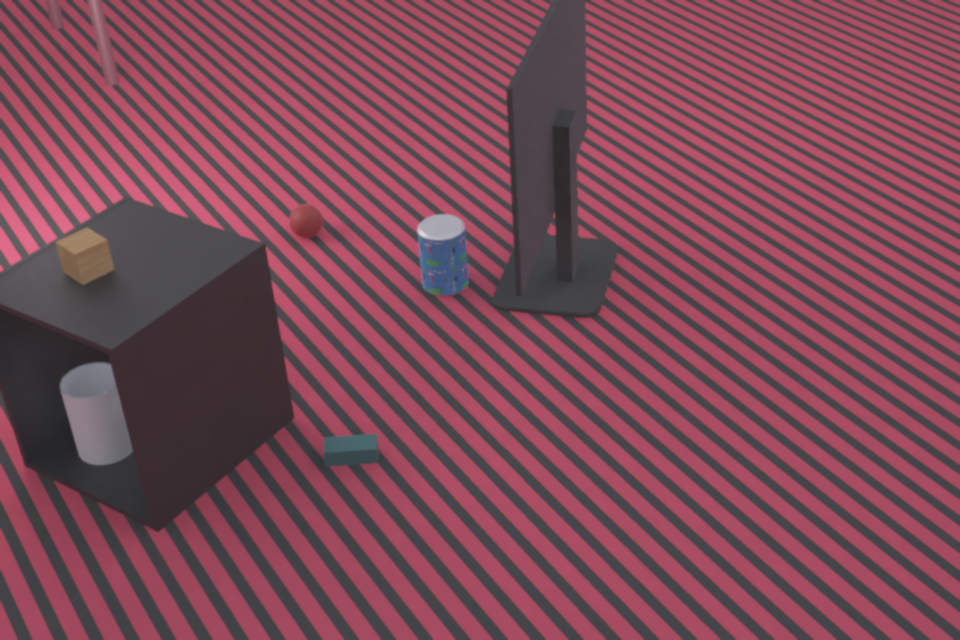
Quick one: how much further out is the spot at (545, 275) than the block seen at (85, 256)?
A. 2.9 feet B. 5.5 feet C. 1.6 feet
C

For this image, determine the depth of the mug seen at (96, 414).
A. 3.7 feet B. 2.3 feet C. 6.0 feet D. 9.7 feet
C

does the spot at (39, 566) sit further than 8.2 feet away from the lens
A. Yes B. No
B

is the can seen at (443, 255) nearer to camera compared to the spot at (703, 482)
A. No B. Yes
A

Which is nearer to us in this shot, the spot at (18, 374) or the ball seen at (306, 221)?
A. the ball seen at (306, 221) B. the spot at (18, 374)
B

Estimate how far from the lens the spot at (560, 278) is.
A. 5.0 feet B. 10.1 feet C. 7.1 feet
C

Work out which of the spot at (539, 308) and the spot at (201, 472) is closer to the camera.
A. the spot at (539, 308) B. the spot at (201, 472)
B

